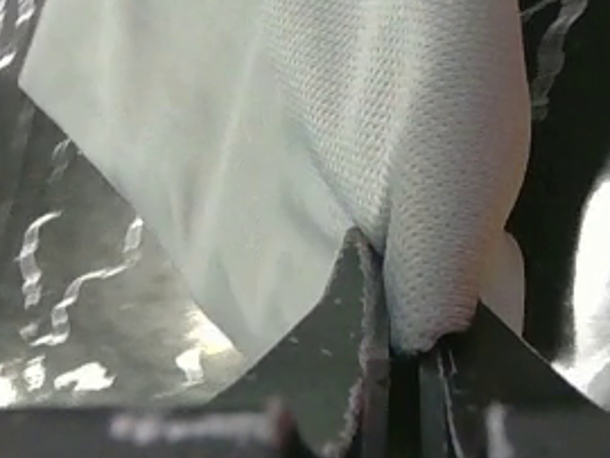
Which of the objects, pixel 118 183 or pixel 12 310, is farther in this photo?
pixel 12 310

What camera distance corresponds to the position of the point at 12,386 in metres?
0.38

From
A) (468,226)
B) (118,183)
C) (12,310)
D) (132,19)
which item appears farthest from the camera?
(12,310)

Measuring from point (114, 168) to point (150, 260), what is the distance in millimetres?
40

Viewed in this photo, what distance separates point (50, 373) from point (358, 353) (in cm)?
29.7

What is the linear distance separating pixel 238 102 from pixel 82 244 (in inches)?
4.25

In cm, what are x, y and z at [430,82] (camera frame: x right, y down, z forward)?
(1.8, -2.1, 12.3)

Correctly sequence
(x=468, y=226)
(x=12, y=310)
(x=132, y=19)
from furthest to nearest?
(x=12, y=310)
(x=132, y=19)
(x=468, y=226)

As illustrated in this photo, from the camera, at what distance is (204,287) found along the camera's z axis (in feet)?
0.99

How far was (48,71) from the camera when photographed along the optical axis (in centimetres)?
31.8

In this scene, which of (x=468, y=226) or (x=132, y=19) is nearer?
(x=468, y=226)

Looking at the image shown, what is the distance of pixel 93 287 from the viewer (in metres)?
0.35

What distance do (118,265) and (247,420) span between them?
311mm

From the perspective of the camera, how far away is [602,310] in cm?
26.7

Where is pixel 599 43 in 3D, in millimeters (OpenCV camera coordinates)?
(86, -54, 246)

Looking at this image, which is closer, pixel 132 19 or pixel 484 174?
pixel 484 174

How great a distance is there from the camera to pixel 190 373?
0.34 meters

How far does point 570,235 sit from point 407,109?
0.16m

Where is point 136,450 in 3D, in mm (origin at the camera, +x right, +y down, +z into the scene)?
(-6, 8, 35)

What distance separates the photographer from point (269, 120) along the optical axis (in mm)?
260

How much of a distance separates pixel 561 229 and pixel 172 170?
0.12 metres

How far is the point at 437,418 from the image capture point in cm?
7.5

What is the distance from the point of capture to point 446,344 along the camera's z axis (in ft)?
0.31
